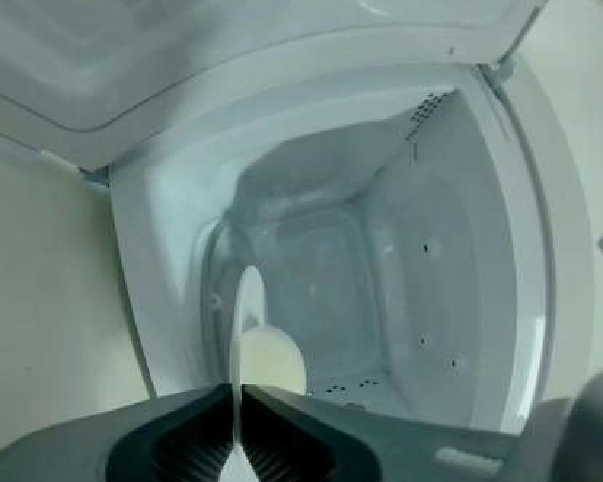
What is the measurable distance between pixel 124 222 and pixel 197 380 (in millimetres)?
100

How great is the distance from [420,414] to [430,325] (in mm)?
110

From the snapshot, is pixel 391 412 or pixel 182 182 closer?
pixel 182 182

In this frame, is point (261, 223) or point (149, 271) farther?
point (261, 223)

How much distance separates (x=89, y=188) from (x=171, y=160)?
2.25 inches

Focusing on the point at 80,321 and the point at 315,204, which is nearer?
the point at 80,321

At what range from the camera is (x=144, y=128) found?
3.34 inches

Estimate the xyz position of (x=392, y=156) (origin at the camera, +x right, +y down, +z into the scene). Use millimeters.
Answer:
(83, -76, 199)

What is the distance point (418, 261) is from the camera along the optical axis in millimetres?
245

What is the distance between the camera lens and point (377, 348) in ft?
1.12

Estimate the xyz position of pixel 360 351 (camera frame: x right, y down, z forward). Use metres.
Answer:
(0.105, 0.179, 0.343)

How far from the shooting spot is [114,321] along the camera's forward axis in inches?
3.65

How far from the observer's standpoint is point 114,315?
94mm

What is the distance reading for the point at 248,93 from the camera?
0.304 feet

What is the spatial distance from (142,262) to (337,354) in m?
0.34

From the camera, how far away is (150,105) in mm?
76

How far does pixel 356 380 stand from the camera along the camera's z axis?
320 mm

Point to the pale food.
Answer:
(274, 361)

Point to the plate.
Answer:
(249, 303)
